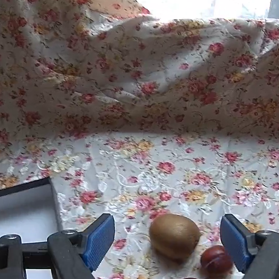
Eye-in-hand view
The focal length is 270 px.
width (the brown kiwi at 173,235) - 6 cm.
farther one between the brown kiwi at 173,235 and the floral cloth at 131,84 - The floral cloth.
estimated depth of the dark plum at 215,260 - 26 cm.
